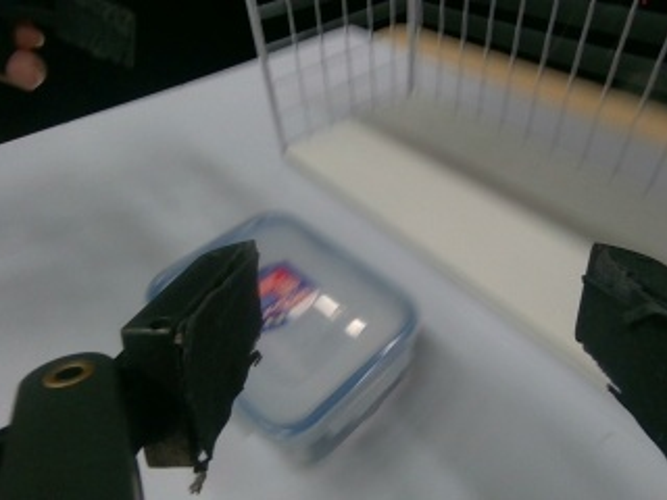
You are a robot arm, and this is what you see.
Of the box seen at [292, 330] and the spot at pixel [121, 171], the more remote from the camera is the spot at pixel [121, 171].
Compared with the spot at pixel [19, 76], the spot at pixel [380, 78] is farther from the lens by 273 millimetres.
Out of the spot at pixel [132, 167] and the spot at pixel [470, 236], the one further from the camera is the spot at pixel [132, 167].
